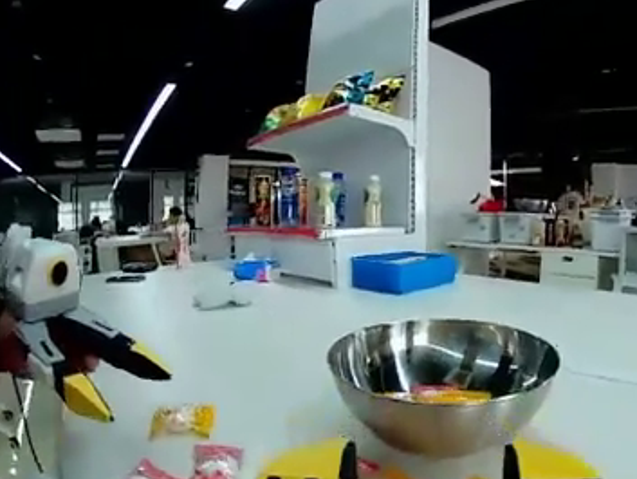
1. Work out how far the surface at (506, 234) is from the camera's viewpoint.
It's 8.2ft away.
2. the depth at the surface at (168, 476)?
Around 0.8ft.
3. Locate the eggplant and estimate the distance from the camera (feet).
I can't answer that: there isn't an eggplant in the photo.
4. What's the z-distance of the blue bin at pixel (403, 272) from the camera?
The depth is 3.2ft.
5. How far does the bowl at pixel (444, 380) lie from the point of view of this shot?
Roughly 1.2ft.
